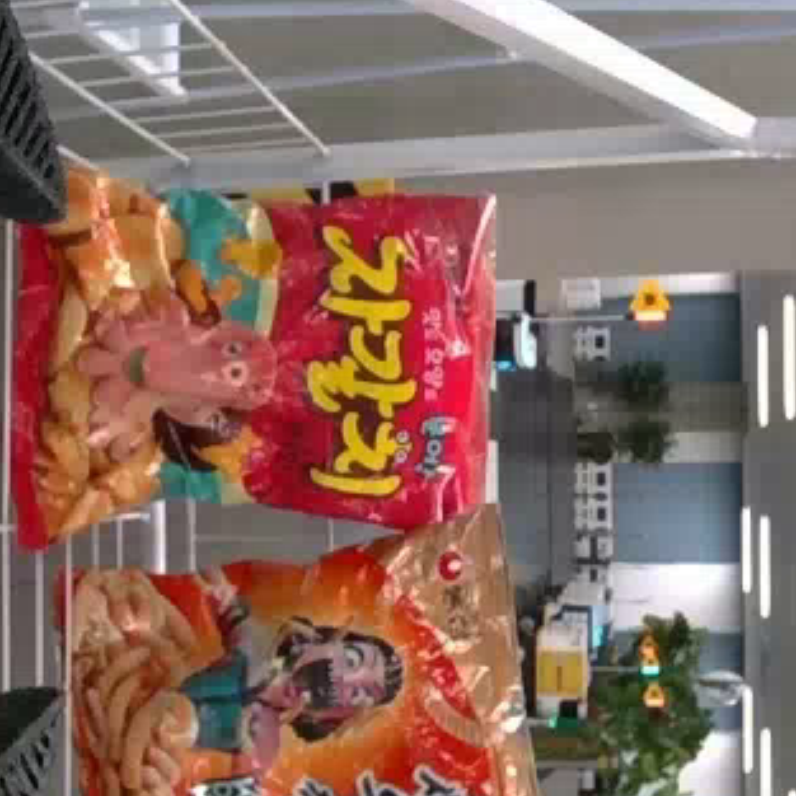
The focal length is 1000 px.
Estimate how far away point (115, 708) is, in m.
0.45
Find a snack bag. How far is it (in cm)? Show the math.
Location: (283, 718)
Edge pixels: (74, 742), (519, 678)
Apparent size = sqrt((519 - 74)^2 + (742 - 678)^2) = 450 px
Actual size ≈ 20.8 cm
Depth = focal length * actual size / apparent size = 1000 * 20.8 / 450 = 46.2 cm
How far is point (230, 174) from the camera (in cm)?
49.5
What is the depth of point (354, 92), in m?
1.55
